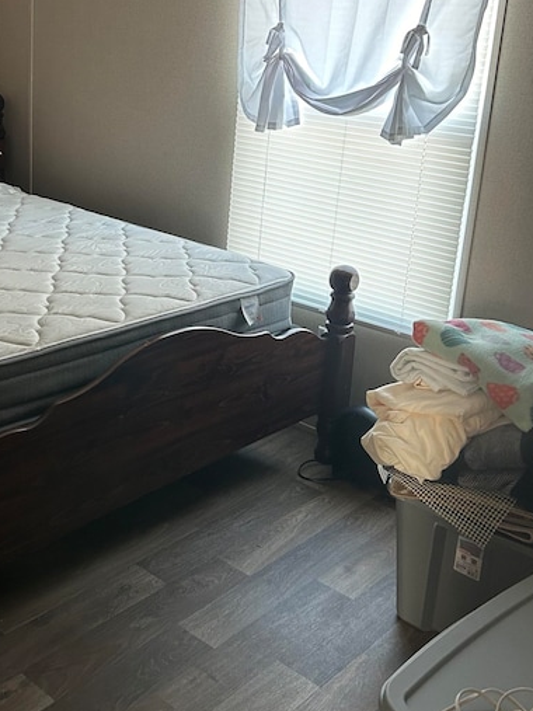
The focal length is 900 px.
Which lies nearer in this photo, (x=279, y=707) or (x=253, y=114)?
(x=279, y=707)

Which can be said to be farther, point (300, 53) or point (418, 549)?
point (300, 53)

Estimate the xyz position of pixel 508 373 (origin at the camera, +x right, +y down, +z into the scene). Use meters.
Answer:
(0.57, 0.04, 2.18)

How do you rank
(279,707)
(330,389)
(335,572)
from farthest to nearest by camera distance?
(330,389), (335,572), (279,707)

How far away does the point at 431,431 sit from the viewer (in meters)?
2.18

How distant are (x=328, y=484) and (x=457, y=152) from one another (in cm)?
118

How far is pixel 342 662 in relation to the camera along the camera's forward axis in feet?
7.46

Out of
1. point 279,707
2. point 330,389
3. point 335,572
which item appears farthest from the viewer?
point 330,389

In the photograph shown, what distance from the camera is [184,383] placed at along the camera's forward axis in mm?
2542

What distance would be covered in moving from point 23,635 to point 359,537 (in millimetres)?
1068

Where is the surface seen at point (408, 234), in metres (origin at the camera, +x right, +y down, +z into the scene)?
(0.48, -0.41, 3.07)

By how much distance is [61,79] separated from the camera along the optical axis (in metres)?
3.96

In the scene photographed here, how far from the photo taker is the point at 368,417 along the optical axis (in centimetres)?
306

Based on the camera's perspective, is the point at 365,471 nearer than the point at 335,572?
No

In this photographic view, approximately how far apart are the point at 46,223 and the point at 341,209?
1134 millimetres

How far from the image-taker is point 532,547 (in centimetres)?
215

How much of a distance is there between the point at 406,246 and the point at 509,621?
62.5 inches

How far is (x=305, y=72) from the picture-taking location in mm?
3068

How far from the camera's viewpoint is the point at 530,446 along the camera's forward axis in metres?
2.12

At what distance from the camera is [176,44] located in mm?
3516

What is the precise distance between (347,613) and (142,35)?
2.42m

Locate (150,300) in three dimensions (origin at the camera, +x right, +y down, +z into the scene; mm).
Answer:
(-346, -164, 2664)

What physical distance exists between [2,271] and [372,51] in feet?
4.56
